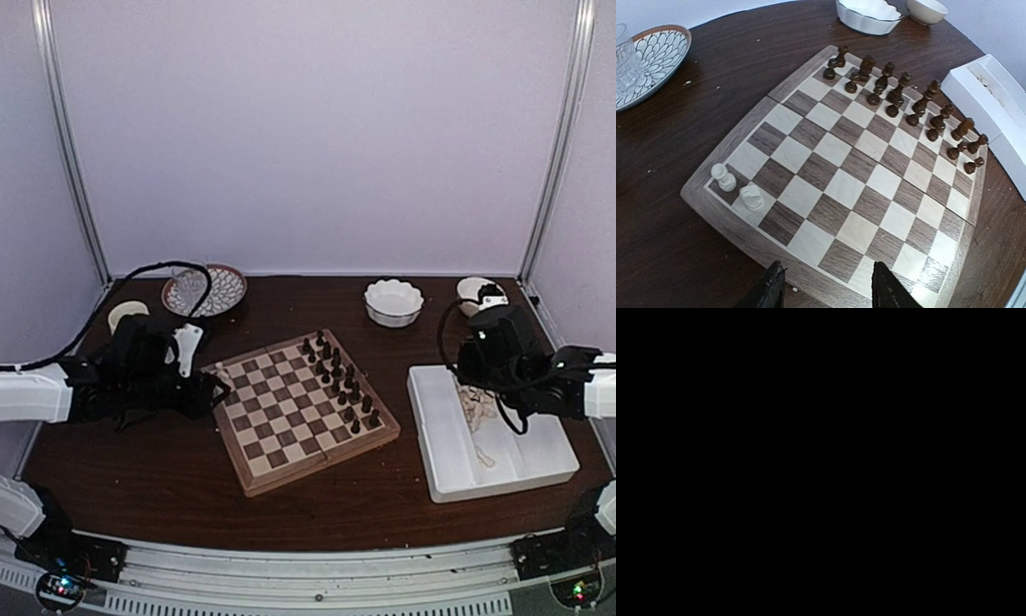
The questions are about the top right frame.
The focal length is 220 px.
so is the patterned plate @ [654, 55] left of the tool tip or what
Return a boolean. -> true
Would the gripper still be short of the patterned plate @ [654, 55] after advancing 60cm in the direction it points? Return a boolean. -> false
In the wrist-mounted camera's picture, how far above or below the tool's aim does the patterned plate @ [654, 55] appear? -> 14.7cm up
